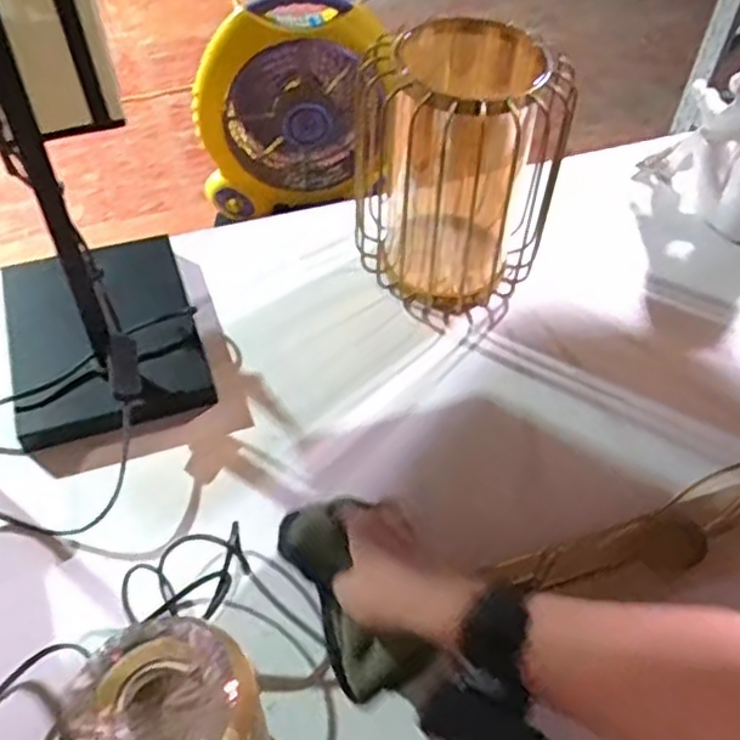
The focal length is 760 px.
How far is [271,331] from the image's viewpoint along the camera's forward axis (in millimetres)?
862

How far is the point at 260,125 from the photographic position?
1.403 m

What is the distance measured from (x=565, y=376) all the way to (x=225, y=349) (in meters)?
0.378

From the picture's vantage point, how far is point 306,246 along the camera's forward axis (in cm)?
91.2

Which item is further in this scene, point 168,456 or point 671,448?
point 671,448

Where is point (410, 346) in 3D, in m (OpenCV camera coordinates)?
(0.046, -0.026, 0.870)

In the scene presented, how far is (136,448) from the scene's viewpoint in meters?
0.722

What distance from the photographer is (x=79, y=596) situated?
2.129ft

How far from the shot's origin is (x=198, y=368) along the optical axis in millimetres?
780

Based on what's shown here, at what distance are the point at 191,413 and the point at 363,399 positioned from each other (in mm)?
196

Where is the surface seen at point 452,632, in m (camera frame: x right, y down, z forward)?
(0.049, 0.156, 0.451)

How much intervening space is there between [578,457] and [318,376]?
11.60 inches

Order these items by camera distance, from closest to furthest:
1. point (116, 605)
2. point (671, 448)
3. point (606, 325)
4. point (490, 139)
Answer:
point (116, 605) < point (490, 139) < point (671, 448) < point (606, 325)

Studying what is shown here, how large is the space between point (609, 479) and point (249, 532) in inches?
13.88

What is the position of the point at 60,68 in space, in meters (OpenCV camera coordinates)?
(-0.233, -0.226, 0.575)

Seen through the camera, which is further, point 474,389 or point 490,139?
point 474,389

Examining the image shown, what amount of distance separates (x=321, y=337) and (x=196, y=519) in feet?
0.867

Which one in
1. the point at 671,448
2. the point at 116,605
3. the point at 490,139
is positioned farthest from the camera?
the point at 671,448

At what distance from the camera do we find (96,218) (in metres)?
2.369

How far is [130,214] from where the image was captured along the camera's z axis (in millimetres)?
2393

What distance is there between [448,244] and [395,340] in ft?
0.416

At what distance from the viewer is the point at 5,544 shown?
0.675 metres

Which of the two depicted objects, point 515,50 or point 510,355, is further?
point 510,355
